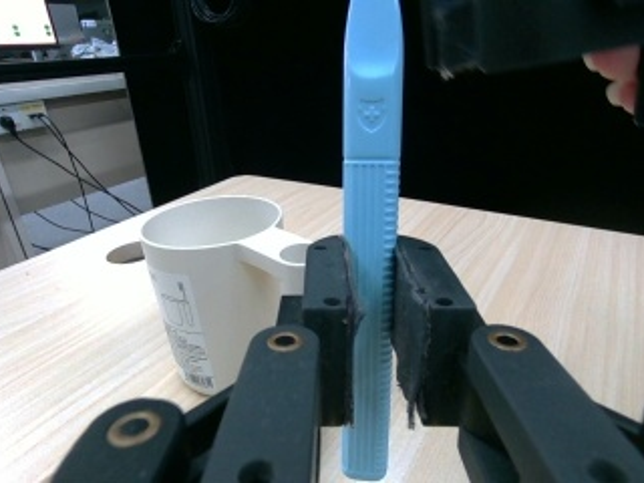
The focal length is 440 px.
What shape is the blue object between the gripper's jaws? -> It is long and narrow, with a rounded lower end.
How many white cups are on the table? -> One white cup.
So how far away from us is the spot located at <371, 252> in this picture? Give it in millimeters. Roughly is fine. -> 87
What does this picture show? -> A black gripper holds a light blue plastic object upright above a pale wooden table, with a white cup standing behind it.
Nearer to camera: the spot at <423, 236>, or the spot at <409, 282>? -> spot at <409, 282>
